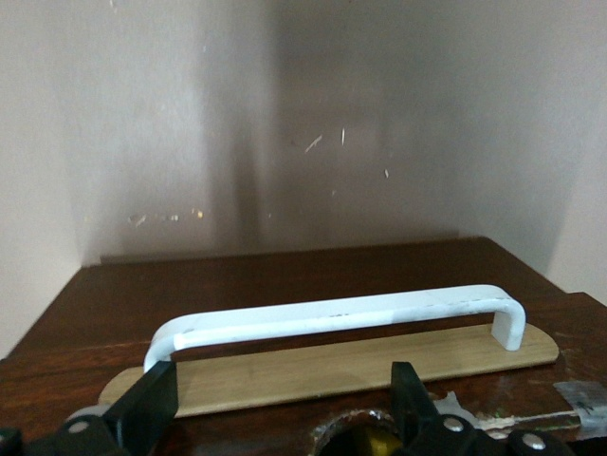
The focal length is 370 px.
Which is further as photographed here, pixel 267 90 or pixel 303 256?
pixel 303 256

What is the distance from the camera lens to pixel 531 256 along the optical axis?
351 millimetres

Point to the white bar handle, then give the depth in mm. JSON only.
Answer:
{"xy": [332, 313], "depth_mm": 159}

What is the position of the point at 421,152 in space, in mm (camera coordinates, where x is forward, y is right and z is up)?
(291, 91, 63)

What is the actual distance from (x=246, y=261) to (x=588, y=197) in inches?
12.38

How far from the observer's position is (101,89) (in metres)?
0.238

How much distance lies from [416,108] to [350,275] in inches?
5.31

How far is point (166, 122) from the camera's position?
0.829 feet

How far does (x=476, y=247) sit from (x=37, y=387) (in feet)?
1.028

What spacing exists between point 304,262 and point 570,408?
0.183m

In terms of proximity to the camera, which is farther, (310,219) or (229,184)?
(310,219)

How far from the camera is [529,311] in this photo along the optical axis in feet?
0.731

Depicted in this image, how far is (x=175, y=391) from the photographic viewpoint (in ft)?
0.501

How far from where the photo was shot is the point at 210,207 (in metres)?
0.282

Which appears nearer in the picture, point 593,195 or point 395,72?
point 395,72

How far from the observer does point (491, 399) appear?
16.2 cm

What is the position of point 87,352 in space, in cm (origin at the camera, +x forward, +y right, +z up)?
(19.2, -11.5, -6.3)

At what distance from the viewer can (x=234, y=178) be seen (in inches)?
10.87
